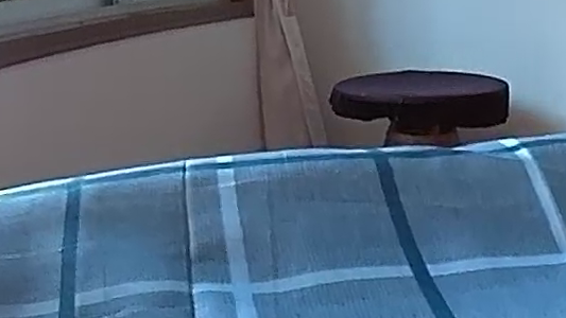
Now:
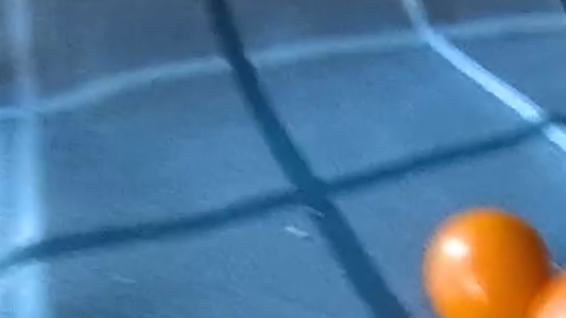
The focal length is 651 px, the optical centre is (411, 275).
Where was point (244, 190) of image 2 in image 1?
out of view
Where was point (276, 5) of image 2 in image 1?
[449, 225]
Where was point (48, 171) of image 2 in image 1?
out of view
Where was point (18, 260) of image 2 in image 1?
out of view
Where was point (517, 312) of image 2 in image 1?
out of view
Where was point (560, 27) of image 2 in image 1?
out of view
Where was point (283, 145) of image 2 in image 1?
out of view
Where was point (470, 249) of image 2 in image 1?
out of view
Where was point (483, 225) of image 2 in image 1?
out of view
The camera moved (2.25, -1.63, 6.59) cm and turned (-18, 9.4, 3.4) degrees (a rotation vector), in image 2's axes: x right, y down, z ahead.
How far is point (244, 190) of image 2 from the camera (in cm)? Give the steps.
In image 1: out of view, so can't triangulate
Depth ≈ 23.2 cm
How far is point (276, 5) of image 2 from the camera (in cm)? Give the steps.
In image 1: (449, 225)
Lens distortion: too large to triangulate
Depth ≈ 31.2 cm
